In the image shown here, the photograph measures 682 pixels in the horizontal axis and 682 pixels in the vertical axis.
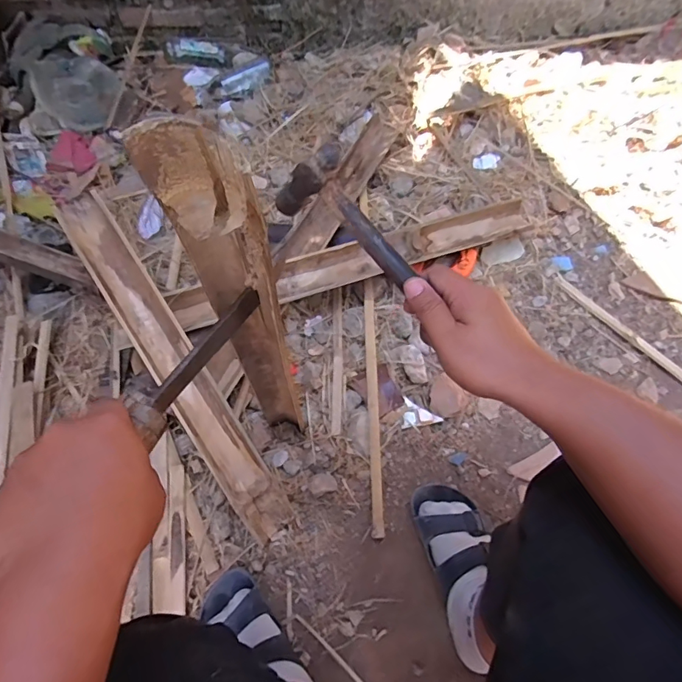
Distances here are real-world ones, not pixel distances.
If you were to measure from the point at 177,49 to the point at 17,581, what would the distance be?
1385mm

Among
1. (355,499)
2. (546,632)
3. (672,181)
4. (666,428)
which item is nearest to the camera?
(666,428)

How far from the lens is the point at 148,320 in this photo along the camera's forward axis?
0.764 meters

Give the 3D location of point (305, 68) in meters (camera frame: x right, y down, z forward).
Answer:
(-0.093, -0.723, 1.237)

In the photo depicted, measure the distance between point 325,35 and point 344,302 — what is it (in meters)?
0.825

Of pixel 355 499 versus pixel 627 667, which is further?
pixel 355 499

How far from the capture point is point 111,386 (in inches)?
31.39

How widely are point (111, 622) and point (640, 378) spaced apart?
0.931m

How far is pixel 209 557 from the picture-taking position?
72.7 cm

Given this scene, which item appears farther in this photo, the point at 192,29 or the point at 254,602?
the point at 192,29

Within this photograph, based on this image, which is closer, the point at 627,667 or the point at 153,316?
the point at 627,667

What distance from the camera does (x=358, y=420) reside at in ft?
2.621

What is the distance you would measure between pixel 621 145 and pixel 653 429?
3.247 feet

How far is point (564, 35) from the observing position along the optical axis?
52.39 inches

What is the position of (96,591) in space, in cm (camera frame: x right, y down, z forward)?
(-12.0, 12.3, 22.9)

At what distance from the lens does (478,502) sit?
771 mm

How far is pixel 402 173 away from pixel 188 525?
0.827 m

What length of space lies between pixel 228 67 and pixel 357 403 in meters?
1.021

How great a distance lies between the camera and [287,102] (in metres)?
1.168

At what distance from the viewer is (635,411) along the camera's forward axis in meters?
0.317

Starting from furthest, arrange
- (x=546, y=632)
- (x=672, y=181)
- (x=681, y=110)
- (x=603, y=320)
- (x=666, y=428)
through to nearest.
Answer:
1. (x=681, y=110)
2. (x=672, y=181)
3. (x=603, y=320)
4. (x=546, y=632)
5. (x=666, y=428)

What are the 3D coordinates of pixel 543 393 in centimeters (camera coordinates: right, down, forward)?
(14.3, 3.7, 32.8)

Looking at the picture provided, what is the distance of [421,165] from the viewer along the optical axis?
1059 mm
